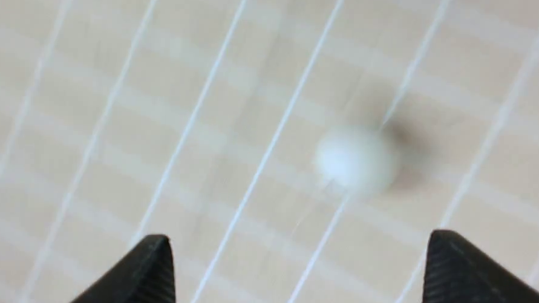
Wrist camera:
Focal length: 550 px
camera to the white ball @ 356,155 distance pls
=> 28.1cm.
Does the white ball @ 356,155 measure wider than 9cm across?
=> No.
